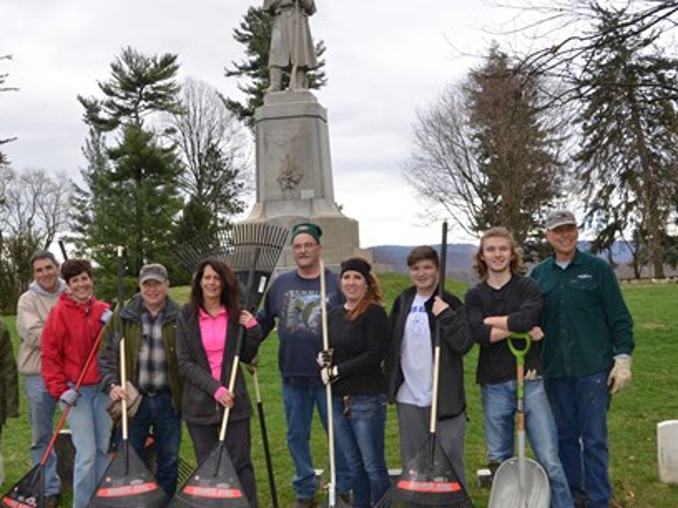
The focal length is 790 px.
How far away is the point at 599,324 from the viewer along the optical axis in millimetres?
5072

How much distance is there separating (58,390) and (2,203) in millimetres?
34621

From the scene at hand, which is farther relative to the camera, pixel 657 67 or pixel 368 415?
pixel 657 67

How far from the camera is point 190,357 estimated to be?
486cm

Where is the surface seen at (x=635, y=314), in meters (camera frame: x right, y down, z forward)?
(6.45, 1.32, 17.52)

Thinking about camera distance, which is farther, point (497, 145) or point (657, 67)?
point (497, 145)

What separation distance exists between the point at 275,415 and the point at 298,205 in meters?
8.63

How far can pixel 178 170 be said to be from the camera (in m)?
31.4

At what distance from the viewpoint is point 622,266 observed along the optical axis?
48.9 meters

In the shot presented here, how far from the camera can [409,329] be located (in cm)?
495

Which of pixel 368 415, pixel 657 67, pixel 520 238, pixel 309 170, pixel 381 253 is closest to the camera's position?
pixel 368 415

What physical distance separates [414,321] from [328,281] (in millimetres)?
787

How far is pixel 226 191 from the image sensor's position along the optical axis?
39.4 metres

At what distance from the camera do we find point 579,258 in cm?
517

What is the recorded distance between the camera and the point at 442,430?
16.1 ft

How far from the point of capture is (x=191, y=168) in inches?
1545

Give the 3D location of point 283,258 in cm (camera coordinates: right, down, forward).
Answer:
(-116, 9, 1631)

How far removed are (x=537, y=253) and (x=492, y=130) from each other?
343 inches

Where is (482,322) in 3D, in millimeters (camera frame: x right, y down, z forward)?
(867, 417, 4819)

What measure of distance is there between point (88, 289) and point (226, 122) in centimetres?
3520

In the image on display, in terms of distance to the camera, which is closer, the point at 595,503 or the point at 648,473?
the point at 595,503

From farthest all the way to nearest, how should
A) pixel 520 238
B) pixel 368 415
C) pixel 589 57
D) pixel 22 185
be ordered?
pixel 22 185 → pixel 520 238 → pixel 589 57 → pixel 368 415

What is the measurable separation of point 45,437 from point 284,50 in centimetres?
1295
